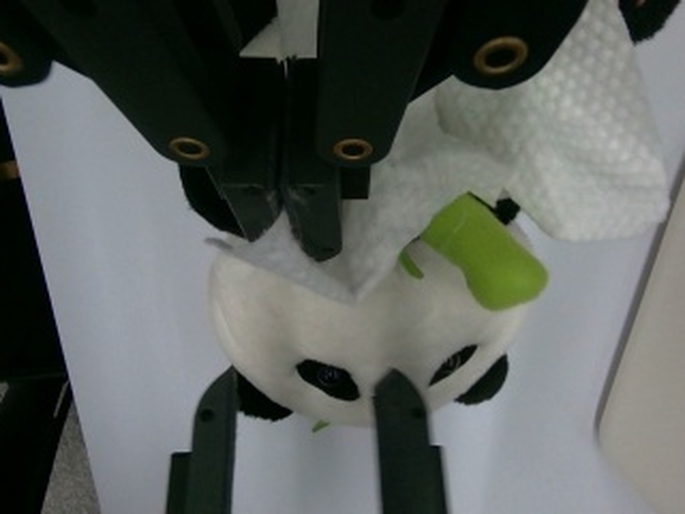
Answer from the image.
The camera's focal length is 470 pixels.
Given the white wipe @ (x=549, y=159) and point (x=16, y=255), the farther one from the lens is point (x=16, y=255).
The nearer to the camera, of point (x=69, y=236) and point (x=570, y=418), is point (x=69, y=236).
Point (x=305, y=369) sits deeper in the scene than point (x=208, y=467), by 2.9 inches.
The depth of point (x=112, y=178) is 9.3 inches.
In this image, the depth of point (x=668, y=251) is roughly 11.1 inches.
